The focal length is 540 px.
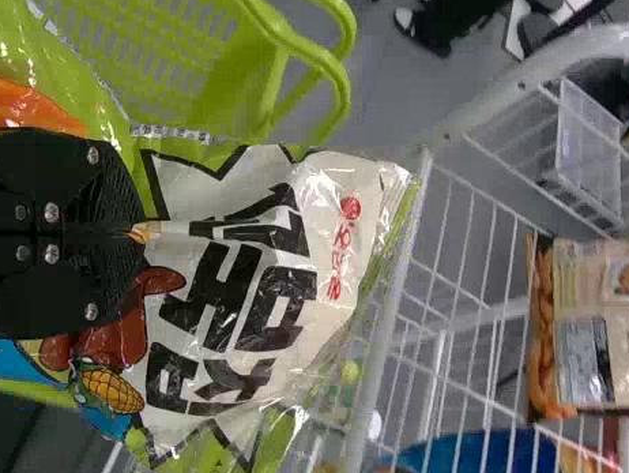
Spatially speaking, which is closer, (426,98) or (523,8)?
(426,98)

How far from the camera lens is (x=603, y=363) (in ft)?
1.22

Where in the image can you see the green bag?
(251,301)

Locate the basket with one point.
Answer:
[135, 23]

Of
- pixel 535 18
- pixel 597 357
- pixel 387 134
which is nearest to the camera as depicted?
pixel 597 357

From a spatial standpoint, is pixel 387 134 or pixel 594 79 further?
pixel 594 79

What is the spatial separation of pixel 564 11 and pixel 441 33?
1059mm

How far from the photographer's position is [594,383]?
369 millimetres

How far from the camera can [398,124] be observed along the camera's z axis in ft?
6.15

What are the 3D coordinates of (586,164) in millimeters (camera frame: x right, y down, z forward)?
(1094, -292, 2128)

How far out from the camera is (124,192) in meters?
0.16

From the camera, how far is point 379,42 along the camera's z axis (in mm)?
1948

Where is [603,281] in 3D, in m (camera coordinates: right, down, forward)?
(0.218, 0.034, 0.399)

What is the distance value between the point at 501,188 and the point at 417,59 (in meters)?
0.59

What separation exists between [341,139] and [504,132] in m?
0.81

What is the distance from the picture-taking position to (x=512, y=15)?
243.2 cm

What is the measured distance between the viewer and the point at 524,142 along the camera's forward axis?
218.9cm

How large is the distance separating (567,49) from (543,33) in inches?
97.74

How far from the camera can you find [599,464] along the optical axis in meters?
0.44
